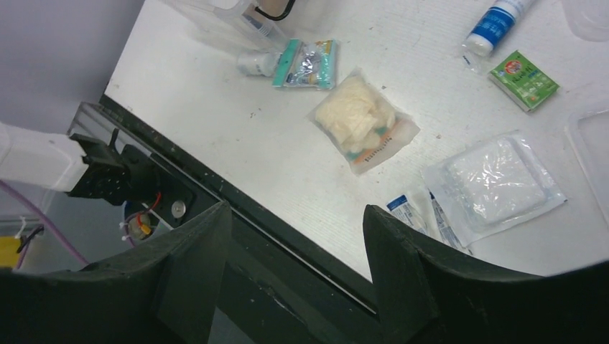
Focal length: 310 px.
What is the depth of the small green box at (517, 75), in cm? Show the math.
Physical size ≈ 5.7 cm
Endpoints: (503, 62), (544, 100)
Apparent size = √((544 - 503)² + (100 - 62)²) = 56 px
Distance = focal length × physical size / apparent size = 310 × 5.7 / 56 = 31.6 cm
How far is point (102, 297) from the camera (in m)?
0.052
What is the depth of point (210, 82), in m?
0.527
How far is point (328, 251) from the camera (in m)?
0.410
